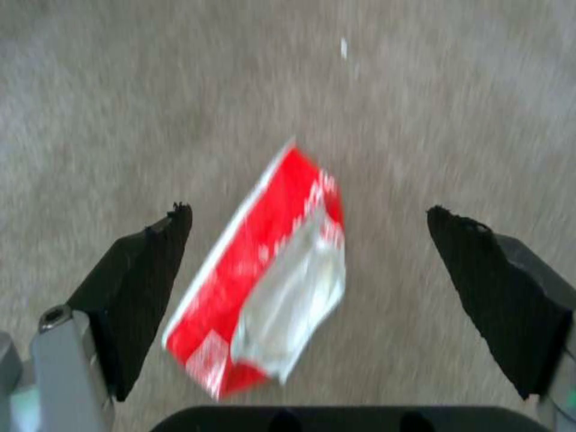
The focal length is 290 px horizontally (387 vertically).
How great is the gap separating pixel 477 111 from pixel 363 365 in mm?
219

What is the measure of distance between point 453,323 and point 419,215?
0.07 meters

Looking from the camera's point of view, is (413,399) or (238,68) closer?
(413,399)

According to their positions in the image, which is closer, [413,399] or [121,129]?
[413,399]

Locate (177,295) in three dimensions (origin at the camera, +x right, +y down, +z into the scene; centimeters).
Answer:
(-9.0, 4.8, 23.4)

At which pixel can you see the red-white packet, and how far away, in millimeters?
(263, 282), 214 millimeters

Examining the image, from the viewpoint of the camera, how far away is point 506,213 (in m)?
0.26

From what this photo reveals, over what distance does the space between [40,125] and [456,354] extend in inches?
15.55

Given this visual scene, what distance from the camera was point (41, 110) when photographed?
276 mm

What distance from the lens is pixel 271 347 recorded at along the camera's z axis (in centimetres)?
20.6

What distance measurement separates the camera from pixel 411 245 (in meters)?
0.25

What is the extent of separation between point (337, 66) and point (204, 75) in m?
0.13

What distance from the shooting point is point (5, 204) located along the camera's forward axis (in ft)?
0.82

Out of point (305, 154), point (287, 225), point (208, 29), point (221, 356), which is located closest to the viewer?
point (221, 356)

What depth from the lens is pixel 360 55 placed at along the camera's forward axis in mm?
302

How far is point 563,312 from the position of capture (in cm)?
6.9

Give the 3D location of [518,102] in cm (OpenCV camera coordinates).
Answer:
(23.0, -8.5, 29.2)

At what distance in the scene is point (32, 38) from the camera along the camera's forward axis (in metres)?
0.30
